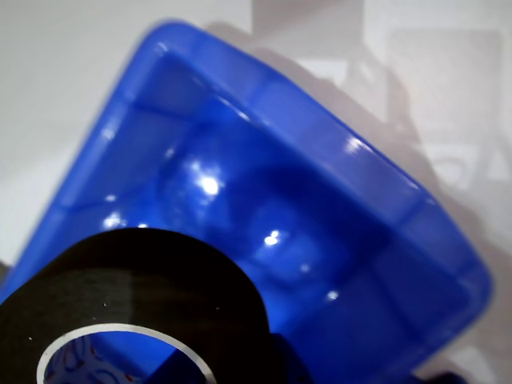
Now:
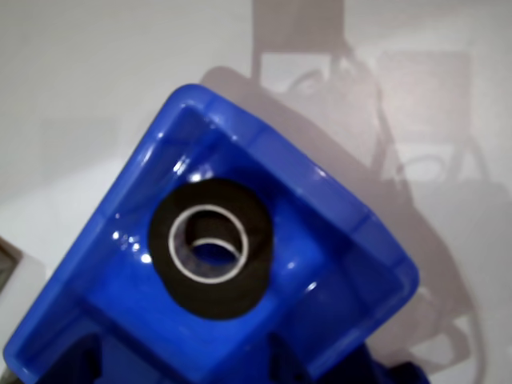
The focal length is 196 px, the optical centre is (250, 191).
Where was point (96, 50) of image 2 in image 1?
[50, 24]
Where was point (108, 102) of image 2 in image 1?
[68, 85]
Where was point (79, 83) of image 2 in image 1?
[36, 66]
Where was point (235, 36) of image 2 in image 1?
out of view
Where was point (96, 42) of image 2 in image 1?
[49, 15]
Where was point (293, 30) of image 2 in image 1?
out of view
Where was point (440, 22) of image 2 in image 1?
out of view
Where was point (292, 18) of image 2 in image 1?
out of view
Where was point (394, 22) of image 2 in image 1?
out of view
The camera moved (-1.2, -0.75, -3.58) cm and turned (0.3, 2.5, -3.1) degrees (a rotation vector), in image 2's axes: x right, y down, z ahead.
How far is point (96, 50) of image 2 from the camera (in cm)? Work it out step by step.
Same point in image 1: (50, 24)
Lens distortion: too large to triangulate
Depth: about 16.9 cm
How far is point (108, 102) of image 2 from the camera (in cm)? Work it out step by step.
Same point in image 1: (68, 85)
Lens distortion: small
Corrected for the turn = (68, 85) rotated by (-0.3, -2.5, 3.1) degrees = (58, 72)
Disparity in x = 58 - 108 = -50 px
Pixels from centre = 58 - 250 = -192 px
Depth = (focal length * move right - pixels from centre * move ahead) / disparity = (196 * (-1.2) - (-192) * (-3.58)) / (-50) = (-235.2 - 687.36) / (-50) = -922.56 / (-50) = 18.5 cm
